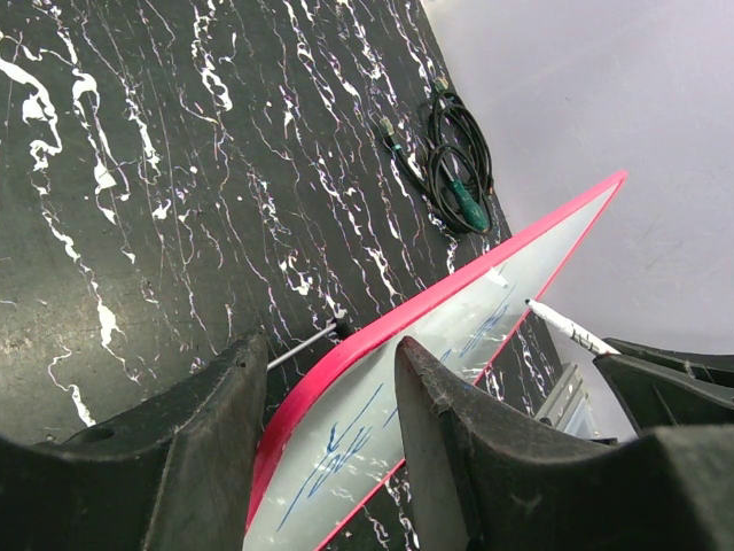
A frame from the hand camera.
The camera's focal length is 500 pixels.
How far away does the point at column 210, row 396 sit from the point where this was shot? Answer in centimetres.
The depth is 9.2 centimetres.
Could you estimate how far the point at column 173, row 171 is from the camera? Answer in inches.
Looks like 15.8 inches.
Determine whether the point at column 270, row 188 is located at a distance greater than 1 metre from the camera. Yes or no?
No.
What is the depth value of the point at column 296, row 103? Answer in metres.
Approximately 0.544 metres.
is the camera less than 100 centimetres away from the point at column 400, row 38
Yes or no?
Yes.
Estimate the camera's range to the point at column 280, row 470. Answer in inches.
It's roughly 5.8 inches from the lens.
